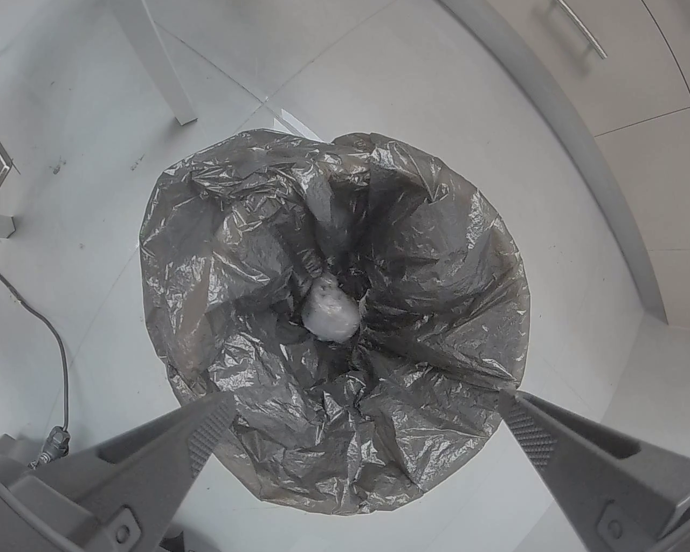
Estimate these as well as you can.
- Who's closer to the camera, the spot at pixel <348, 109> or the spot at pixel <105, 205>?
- the spot at pixel <105, 205>
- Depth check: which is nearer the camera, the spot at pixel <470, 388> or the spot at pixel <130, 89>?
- the spot at pixel <470, 388>
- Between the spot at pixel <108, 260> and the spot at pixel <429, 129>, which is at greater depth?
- the spot at pixel <429, 129>
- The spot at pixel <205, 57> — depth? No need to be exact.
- 32cm
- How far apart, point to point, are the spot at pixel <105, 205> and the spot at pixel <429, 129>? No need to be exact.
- 51cm
